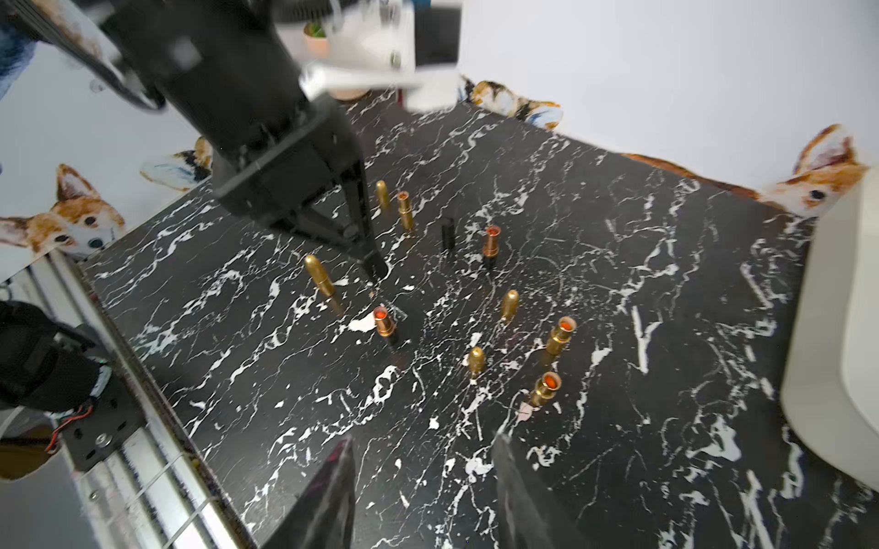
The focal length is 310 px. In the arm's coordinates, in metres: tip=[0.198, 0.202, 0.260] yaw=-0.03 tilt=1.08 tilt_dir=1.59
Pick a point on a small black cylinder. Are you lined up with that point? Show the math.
Small black cylinder: pixel (447, 222)
Going straight down, the gripper lands at: (453, 492)
Error right in the image ≈ 0.005 m
Error up in the image ≈ 0.297 m
Image right, in the arm's axes = (cos(yaw), sin(yaw)) = (cos(-0.03), sin(-0.03)) = (1.000, -0.030)
Image up, in the arm's axes = (-sin(yaw), cos(yaw)) = (0.030, 1.000)
Move = error right × image right + error up × image up = 0.005 × (1.000, -0.030) + 0.297 × (0.030, 1.000) = (0.014, 0.297) m
New position = tip + move = (0.198, 0.202) + (0.014, 0.297) = (0.212, 0.499) m
Distance to move = √(0.014² + 0.297²) = 0.297 m
Lined up (within 0.02 m)? 0.297 ≥ 0.02, so no
